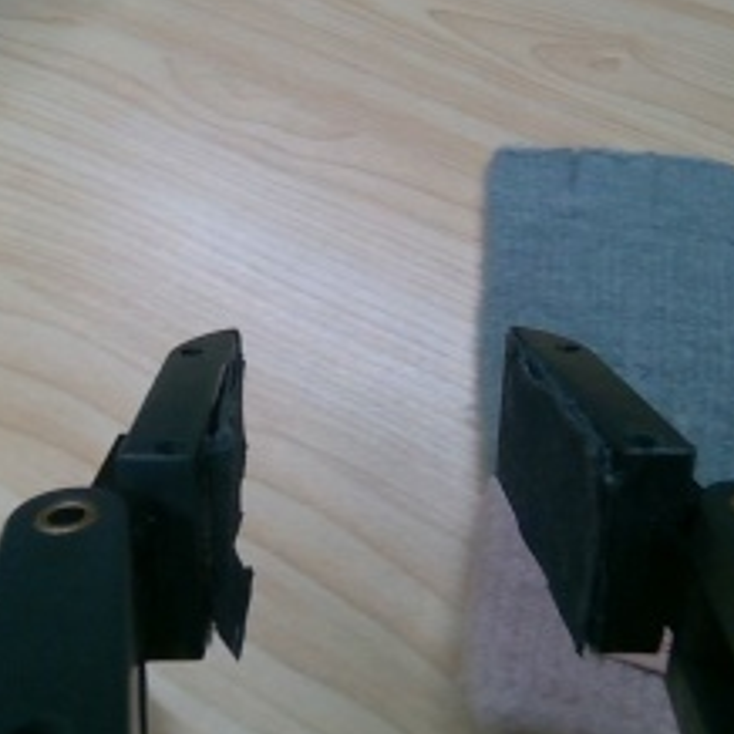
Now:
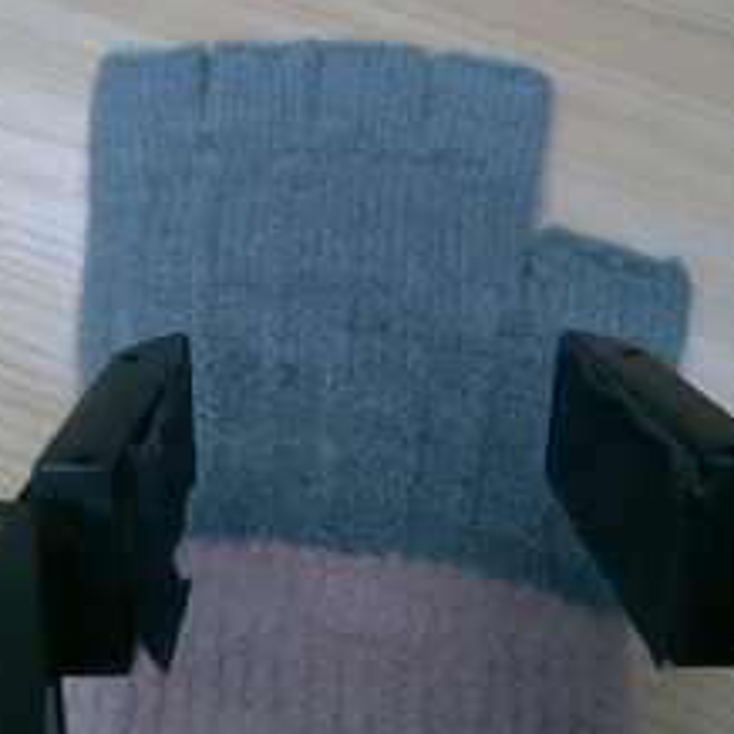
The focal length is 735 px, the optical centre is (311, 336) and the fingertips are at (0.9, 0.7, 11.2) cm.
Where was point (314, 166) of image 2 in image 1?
[658, 238]
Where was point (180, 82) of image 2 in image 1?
[557, 172]
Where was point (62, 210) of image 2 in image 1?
[463, 249]
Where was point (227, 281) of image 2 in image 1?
[598, 306]
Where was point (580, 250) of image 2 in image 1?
out of view
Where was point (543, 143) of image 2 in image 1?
out of view
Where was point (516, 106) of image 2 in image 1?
out of view
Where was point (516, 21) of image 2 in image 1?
out of view
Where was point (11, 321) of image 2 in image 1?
[427, 317]
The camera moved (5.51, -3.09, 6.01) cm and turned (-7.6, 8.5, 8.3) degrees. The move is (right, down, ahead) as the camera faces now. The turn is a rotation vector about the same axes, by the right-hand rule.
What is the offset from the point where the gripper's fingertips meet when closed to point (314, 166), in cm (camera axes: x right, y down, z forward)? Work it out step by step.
In image 1: (658, 238)
Lens distortion: small
With the camera's turn undone = (658, 238) rotated by (7.6, -8.5, -8.3) degrees = (517, 104)
Parallax in x = 517 − 314 = 203 px
Pixels from centre = 517 − 311 = 206 px
Depth = (focal length × move right − pixels from centre × move ahead) / parallax = (735 × 5.51 − 206 × 6.01) / 203 = (4049.85 − 1238.06) / 203 = 2811.79 / 203 = 13.9 cm
Right of the camera = (x − centre x) × depth / focal length = (314 − 311) × 13.9 / 735 = 0.1 cm
Down from the camera = (y − centre y) × depth / focal length = (166 − 336) × 13.9 / 735 = -3.2 cm
Offset = (right, down, depth) − fingertips = (0.1, -3.2, 13.9) − (0.9, 0.7, 11.2) = (-0.8, -3.9, 2.7) cm
Between the fingers? no
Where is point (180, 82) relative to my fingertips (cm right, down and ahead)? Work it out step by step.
In image 1: (557, 172)
Lens distortion: small
With the camera's turn undone = (557, 172) rotated by (7.6, -8.5, -8.3) degrees = (415, 47)
Parallax in x = 415 − 180 = 235 px
Pixels from centre = 415 − 311 = 104 px
Depth = (focal length × move right − pixels from centre × move ahead) / parallax = (735 × 5.51 − 104 × 6.01) / 235 = (4049.85 − 625.04) / 235 = 3424.81 / 235 = 14.6 cm
Right of the camera = (x − centre x) × depth / focal length = (180 − 311) × 14.6 / 735 = -2.6 cm
Down from the camera = (y − centre y) × depth / focal length = (82 − 336) × 14.6 / 735 = -5.0 cm
Offset = (right, down, depth) − fingertips = (-2.6, -5.0, 14.6) − (0.9, 0.7, 11.2) = (-3.5, -5.7, 3.4) cm
Between the fingers? no
